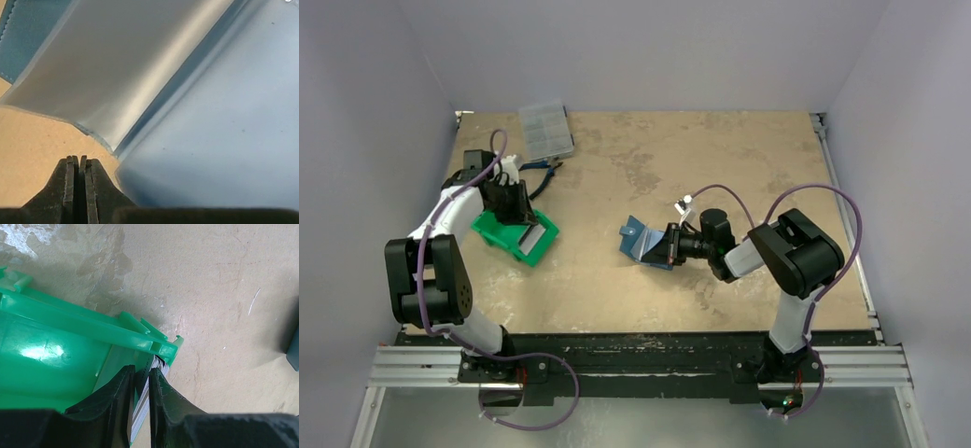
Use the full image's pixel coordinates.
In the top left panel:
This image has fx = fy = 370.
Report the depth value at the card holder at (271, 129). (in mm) 121 millimetres
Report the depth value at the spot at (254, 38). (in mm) 122 millimetres
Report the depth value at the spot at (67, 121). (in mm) 153 millimetres
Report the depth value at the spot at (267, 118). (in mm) 121 millimetres
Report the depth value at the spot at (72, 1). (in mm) 116 millimetres
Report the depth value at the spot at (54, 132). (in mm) 223 millimetres
